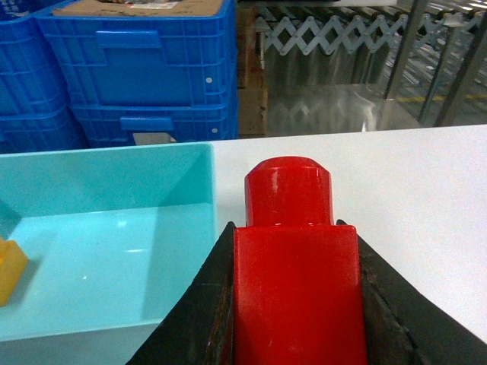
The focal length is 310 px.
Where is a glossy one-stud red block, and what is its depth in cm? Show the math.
Location: (300, 312)
Edges: (234, 260), (358, 260)
Apparent span = 358 - 234 = 124 px
Actual span ≈ 3.1 cm
Distance = focal length · actual span / apparent span = 310 · 3.1 / 124 = 7.8 cm
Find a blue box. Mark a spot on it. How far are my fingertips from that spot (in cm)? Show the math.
Where the fingertips would meet: at (274, 259), depth ≈ 10.1 cm
Blue box: at (122, 61), depth ≈ 54.7 cm
Forward = object depth - fingertip depth = 54.7 - 10.1 = 44.6 cm
Right of the fingertips ≈ -23.4 cm
Down from the fingertips ≈ -25.6 cm
Total distance = √(forward² + right² + down²) = √(44.6² + (-23.4)² + (-25.6)²) = 56.5 cm
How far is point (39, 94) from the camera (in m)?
0.555
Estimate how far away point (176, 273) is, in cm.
36.1
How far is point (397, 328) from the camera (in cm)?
6.4
